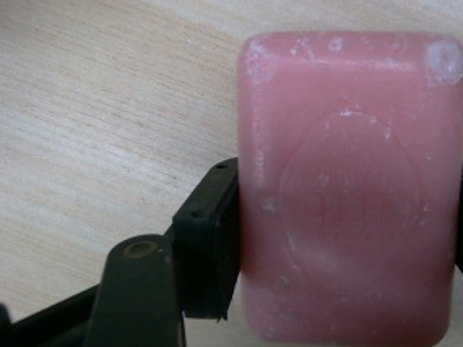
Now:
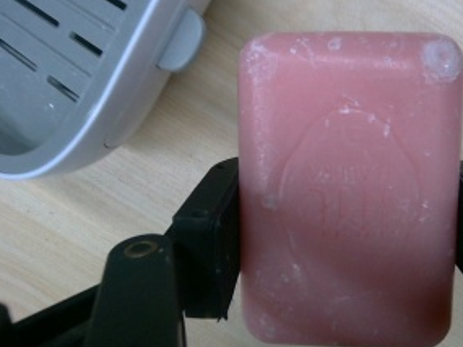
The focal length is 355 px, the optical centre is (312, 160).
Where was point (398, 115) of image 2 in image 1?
moved
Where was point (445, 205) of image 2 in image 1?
moved
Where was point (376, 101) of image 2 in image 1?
moved
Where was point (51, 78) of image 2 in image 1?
out of view
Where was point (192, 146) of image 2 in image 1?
[42, 20]
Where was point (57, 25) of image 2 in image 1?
out of view
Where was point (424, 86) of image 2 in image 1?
moved
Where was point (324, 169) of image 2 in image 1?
moved
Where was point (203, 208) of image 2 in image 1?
on the gripper
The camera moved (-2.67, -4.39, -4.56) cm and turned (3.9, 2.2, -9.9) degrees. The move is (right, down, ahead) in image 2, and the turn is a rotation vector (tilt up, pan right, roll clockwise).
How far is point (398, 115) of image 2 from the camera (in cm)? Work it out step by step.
Same point in image 1: it moved, so can't triangulate
Depth by eye ~ 7.4 cm
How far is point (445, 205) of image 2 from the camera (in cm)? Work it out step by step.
Same point in image 1: it moved, so can't triangulate
Depth by eye ~ 7.8 cm
